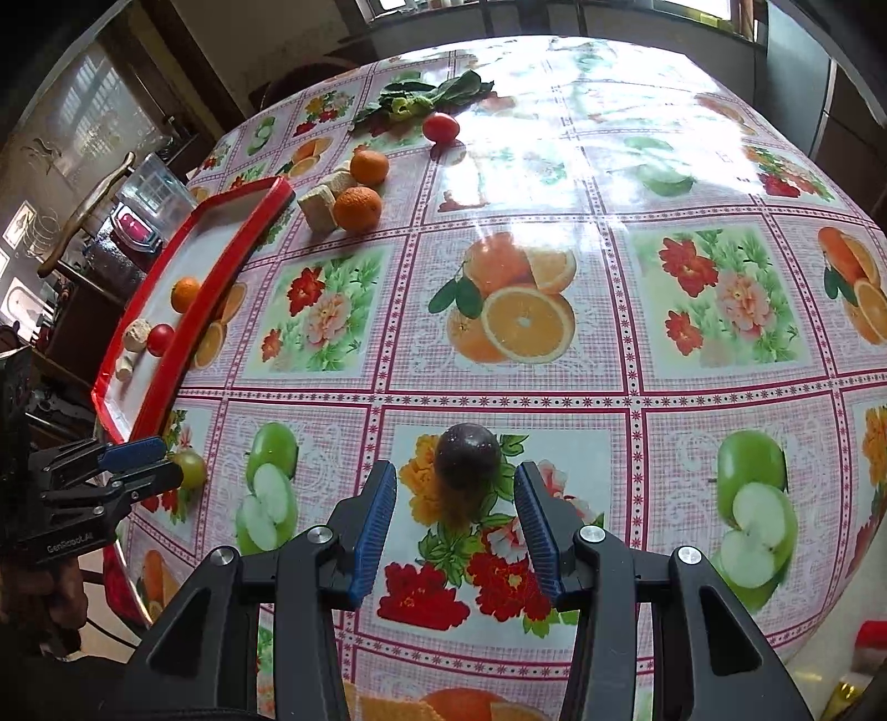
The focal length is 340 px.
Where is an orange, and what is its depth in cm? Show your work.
Pixel: (531, 326)
Edges: (482, 311), (572, 338)
Size in the image = √((572 − 482)² + (338 − 311)²) = 94 px
Actual size ≈ 4.9 cm
Distance from the camera = focal length × actual size ÷ size in the image = 340 × 4.9 ÷ 94 = 17.7 cm
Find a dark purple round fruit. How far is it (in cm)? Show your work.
Pixel: (466, 456)
Edges: (434, 456), (500, 456)
Size in the image = 500 − 434 = 66 px
Actual size ≈ 2.6 cm
Distance from the camera = focal length × actual size ÷ size in the image = 340 × 2.6 ÷ 66 = 13.4 cm
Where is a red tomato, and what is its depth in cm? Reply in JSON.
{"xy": [442, 128], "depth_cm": 24.5}
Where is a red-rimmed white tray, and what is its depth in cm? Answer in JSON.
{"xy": [210, 249], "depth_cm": 30.2}
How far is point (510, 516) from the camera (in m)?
0.135
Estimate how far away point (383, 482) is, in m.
0.104
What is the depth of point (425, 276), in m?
0.197
